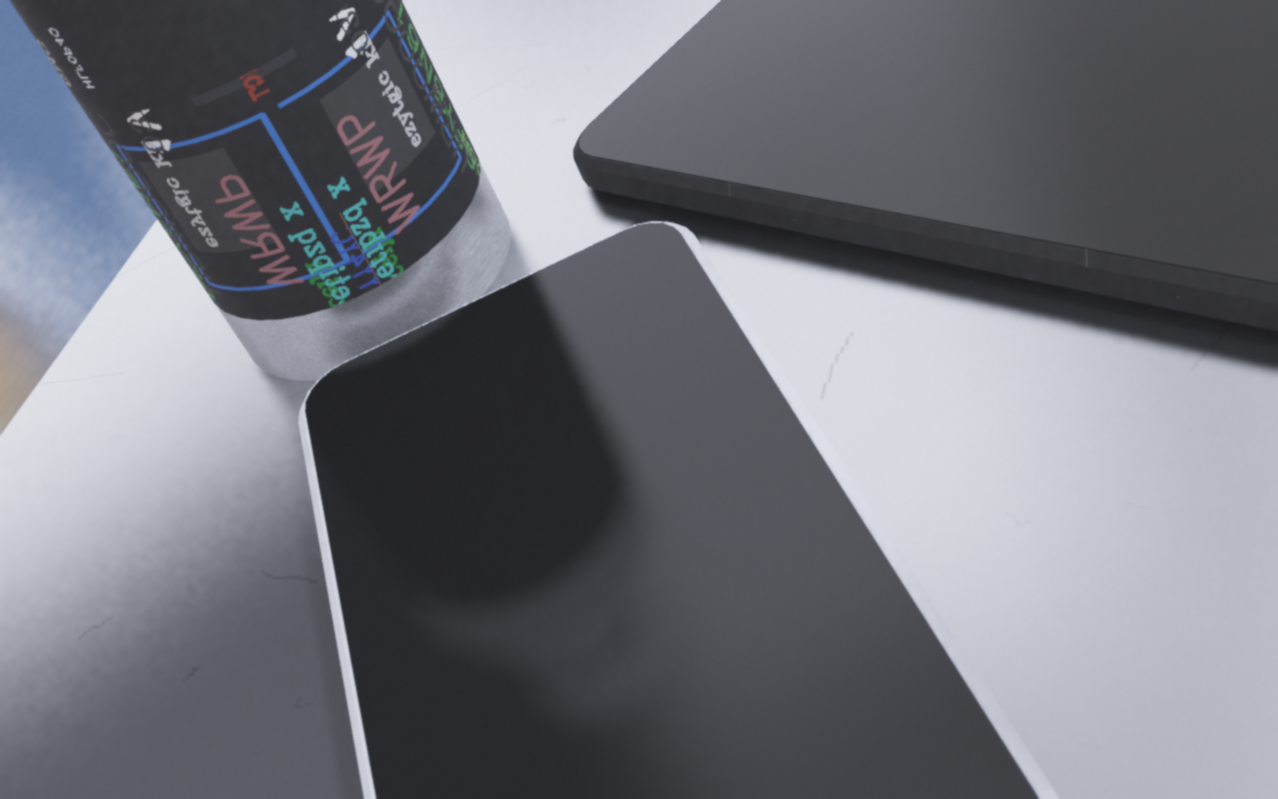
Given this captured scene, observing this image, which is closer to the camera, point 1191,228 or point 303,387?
point 1191,228

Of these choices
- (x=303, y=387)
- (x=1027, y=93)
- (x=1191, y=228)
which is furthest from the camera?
(x=303, y=387)

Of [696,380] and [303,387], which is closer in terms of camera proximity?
[696,380]

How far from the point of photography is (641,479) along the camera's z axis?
213 mm

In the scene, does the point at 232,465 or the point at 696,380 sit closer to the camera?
the point at 696,380

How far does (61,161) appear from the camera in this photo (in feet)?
6.748

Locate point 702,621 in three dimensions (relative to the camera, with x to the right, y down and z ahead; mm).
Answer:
(8, 28, 190)

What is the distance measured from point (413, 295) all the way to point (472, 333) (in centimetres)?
1.8

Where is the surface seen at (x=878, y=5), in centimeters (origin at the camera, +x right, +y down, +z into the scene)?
(4.6, -7.6, 28.8)

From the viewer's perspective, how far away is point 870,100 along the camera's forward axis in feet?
0.870

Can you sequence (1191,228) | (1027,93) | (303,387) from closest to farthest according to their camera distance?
(1191,228) → (1027,93) → (303,387)

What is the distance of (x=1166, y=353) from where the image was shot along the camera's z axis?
0.684 ft

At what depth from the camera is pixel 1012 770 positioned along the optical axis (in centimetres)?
16.0

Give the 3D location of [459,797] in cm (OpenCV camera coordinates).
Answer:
(-2.2, 4.8, 18.3)

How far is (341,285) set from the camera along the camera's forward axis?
0.852 ft

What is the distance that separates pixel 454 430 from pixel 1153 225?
0.358 feet

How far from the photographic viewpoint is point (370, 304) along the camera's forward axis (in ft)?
0.865

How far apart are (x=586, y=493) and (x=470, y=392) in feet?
0.120

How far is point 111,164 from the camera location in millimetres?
1993

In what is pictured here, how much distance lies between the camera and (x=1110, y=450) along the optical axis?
0.653 feet

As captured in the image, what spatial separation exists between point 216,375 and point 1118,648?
180mm
